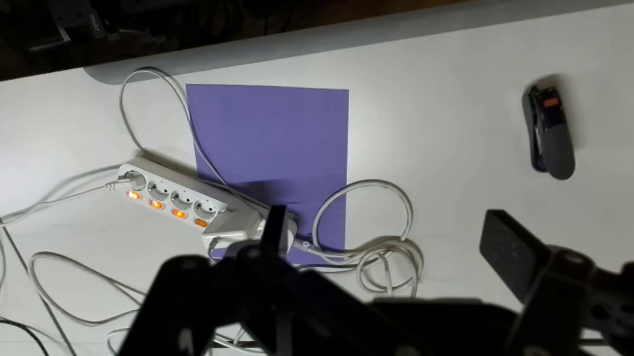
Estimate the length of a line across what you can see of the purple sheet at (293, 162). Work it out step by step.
Real size ~ 23.0 cm
Endpoints: (211, 160), (346, 164)
Size in the image = sqrt((346 - 211)**2 + (164 - 160)**2) = 135 px
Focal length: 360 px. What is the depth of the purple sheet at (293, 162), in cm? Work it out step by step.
Depth = focal length * real size / size in the image = 360 * 23.0 / 135 = 61.3 cm
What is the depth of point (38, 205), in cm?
71.3
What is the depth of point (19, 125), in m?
0.651
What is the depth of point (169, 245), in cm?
71.0
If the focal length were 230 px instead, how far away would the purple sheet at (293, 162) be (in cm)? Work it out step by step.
Depth = focal length * real size / size in the image = 230 * 23.0 / 135 = 39.2 cm
